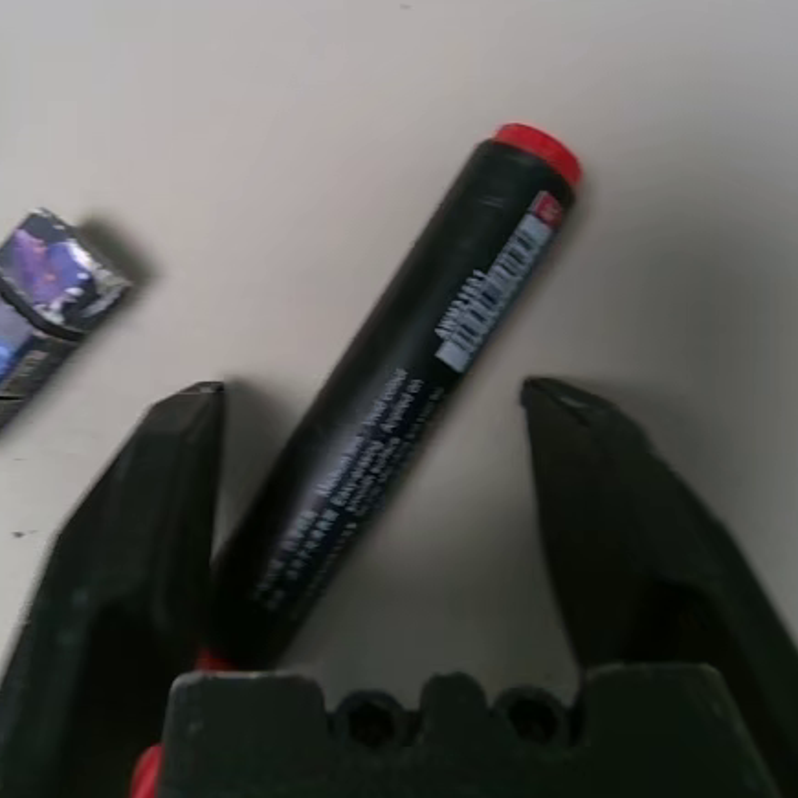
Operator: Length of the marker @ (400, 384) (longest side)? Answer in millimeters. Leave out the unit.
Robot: 94
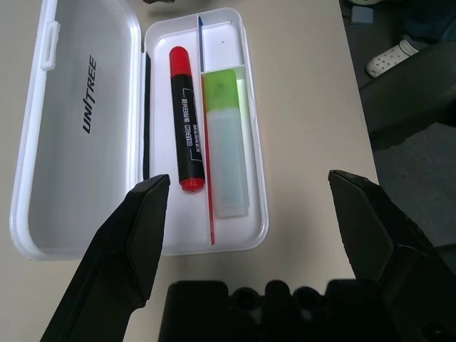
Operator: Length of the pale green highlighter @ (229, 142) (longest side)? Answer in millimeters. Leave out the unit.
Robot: 112
